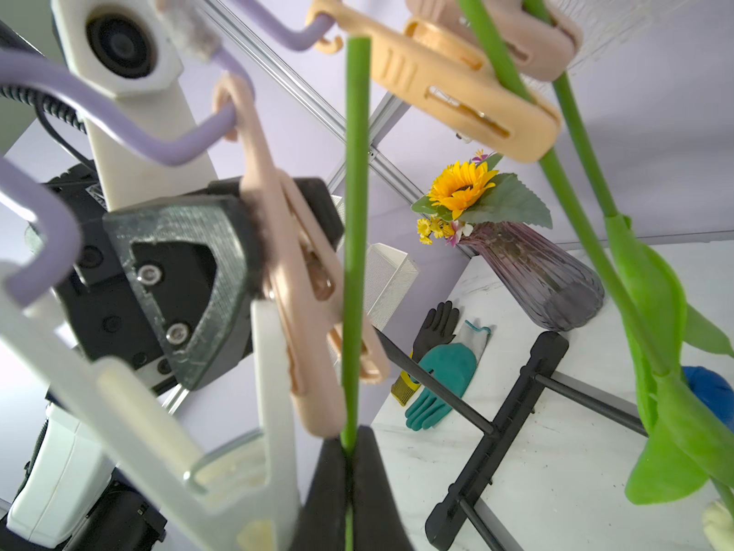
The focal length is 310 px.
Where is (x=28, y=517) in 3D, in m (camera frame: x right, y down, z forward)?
(-0.306, 0.204, 0.261)

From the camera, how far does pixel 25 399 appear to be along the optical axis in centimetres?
56.8

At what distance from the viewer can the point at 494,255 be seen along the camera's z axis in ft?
1.455

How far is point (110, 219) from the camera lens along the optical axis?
93mm

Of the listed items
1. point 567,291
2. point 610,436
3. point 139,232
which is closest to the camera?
point 139,232

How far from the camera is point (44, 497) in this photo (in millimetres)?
254

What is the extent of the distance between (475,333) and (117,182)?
599 mm

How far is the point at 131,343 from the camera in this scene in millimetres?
115

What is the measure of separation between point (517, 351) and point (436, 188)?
29.4 centimetres

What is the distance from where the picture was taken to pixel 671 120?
34.2 centimetres

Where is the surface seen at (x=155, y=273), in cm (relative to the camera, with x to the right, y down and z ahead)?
(-6.9, -0.1, 9.6)

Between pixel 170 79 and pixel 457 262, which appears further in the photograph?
pixel 457 262

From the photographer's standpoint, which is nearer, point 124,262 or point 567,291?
point 124,262

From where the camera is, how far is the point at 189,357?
0.301ft

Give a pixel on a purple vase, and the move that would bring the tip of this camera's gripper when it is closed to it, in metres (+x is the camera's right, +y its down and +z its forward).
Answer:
[530, 276], offset (0.231, -0.048, 0.349)

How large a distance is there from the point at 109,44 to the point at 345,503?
159mm

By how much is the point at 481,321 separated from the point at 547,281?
0.206m

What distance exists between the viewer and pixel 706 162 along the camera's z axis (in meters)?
0.353
